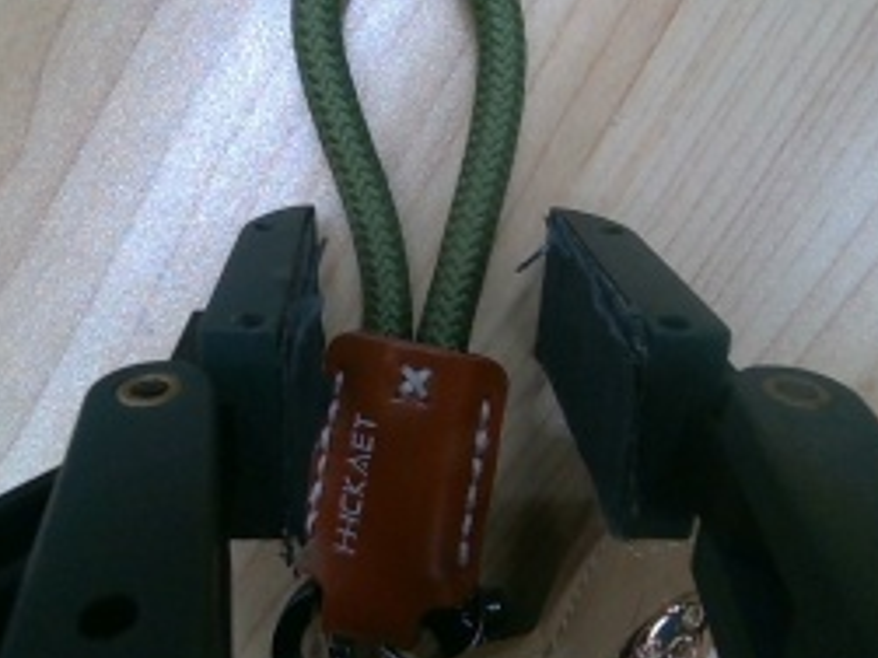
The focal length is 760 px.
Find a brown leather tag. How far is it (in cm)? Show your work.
Position in the image: (407, 442)
Endpoints: (376, 643), (420, 349)
Size in pixels = sqrt((420 - 376)^2 + (643 - 349)^2) = 297 px
Actual size: about 3.6 cm
Distance = focal length * actual size / size in pixels = 760 * 3.6 / 297 = 9.2 cm
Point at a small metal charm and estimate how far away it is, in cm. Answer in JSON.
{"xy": [666, 652], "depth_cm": 9.4}
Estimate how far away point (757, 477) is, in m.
0.062
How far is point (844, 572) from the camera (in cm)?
5.1
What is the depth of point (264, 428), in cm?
7.5
